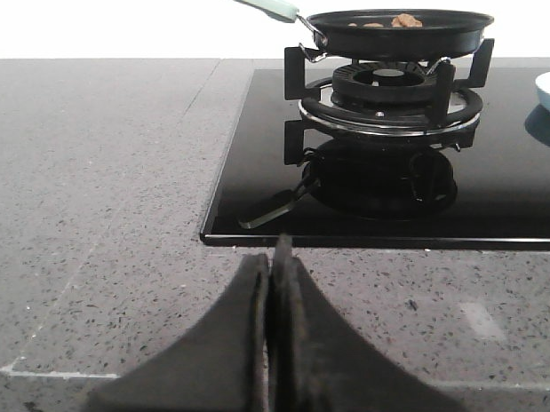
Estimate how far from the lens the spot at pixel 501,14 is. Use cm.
64.5 cm.
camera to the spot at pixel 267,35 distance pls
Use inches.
Close to 26.4 in.
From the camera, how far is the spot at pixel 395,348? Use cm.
It's roughly 18.3 cm from the lens.
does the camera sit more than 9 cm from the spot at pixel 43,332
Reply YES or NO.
YES
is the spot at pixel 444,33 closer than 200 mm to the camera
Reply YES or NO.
NO
